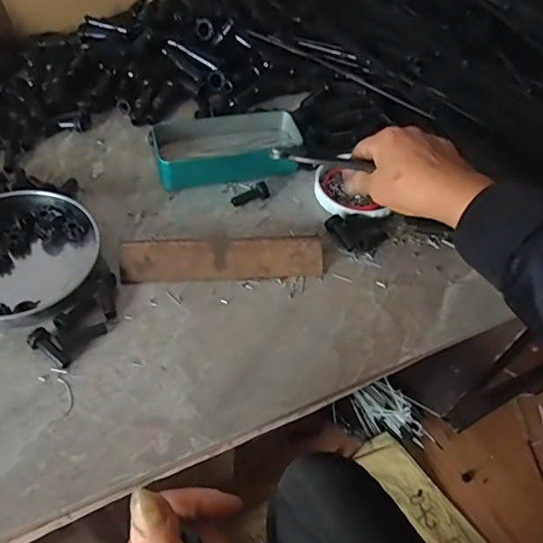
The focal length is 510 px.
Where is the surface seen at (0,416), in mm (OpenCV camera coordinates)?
(-201, 108, 360)

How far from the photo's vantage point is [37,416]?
0.362 meters

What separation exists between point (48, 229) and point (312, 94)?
367 millimetres

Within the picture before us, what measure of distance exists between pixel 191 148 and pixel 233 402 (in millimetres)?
295

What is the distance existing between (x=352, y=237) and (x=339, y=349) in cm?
12.2

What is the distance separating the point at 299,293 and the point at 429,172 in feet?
0.483

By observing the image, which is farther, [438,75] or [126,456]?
[438,75]

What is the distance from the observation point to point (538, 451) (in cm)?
121.0

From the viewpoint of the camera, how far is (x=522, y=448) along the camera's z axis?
4.002 feet

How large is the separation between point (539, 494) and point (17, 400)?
1.196 m

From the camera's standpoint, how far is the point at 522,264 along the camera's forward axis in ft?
1.160

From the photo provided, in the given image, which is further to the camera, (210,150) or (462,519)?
(462,519)

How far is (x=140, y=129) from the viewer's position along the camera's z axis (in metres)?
0.580

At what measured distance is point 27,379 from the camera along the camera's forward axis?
0.380 m

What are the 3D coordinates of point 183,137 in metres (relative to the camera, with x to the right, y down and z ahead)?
(-0.098, -0.147, 0.561)

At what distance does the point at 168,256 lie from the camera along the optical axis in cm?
44.8

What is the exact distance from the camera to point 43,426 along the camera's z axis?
14.07 inches

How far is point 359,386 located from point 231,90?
385 millimetres

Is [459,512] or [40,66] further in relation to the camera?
[459,512]

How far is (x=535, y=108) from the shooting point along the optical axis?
1.863ft

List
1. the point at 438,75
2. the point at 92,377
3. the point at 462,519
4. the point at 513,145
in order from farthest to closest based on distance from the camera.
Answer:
the point at 462,519, the point at 438,75, the point at 513,145, the point at 92,377

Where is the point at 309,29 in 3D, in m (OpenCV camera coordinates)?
(0.049, -0.317, 0.689)

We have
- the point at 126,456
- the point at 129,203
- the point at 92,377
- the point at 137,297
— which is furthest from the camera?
the point at 129,203
